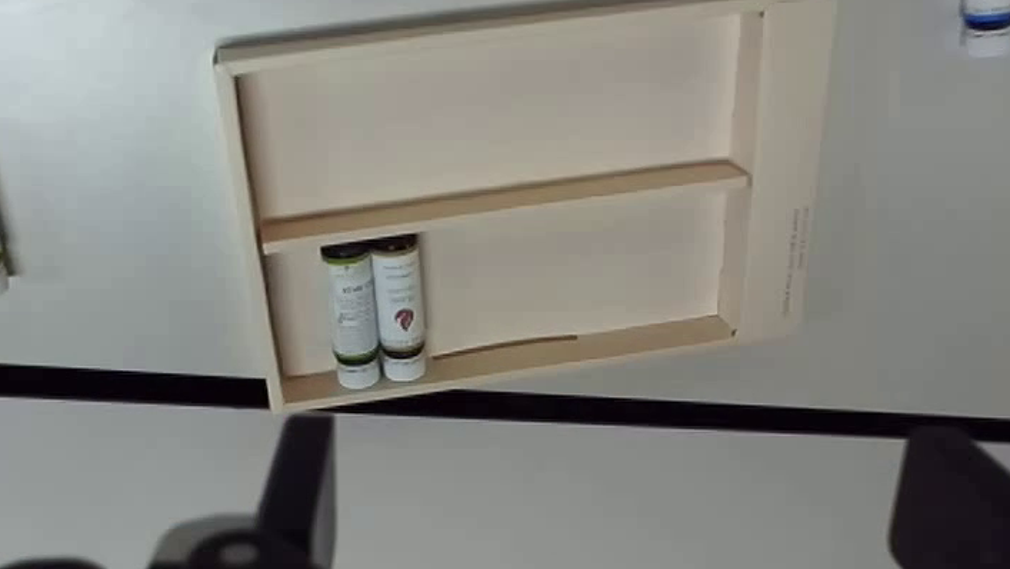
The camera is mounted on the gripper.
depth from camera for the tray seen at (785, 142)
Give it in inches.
20.4in
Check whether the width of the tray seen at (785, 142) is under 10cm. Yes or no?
no
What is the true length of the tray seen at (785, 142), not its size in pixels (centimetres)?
29.0cm
